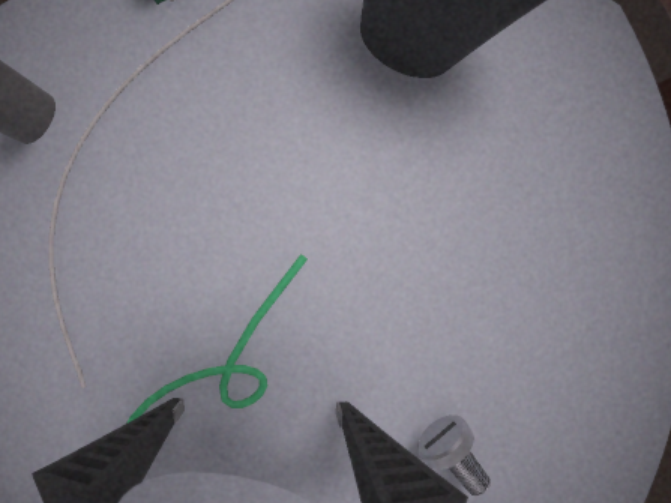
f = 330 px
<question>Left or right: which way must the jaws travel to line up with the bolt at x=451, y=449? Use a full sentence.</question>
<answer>Horizontally, the bolt at x=451, y=449 is offset from the gripper to the right.</answer>
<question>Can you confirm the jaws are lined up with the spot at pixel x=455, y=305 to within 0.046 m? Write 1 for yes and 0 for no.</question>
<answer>0</answer>
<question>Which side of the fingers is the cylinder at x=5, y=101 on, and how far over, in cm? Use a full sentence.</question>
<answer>Compared with the fingertips, the cylinder at x=5, y=101 sits off to the side by 13.1 cm to the left.</answer>
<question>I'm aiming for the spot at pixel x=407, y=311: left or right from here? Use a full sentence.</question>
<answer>Compared with the jaws, the spot at pixel x=407, y=311 is off to the right.</answer>
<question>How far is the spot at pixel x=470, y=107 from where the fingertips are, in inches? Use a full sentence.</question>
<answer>The spot at pixel x=470, y=107 lies roughly 8.1 in from the fingertips.</answer>
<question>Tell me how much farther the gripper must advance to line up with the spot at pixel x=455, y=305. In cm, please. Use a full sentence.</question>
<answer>Depth-wise, along the approach, the spot at pixel x=455, y=305 lies in front of the fingers by 0.7 cm.</answer>
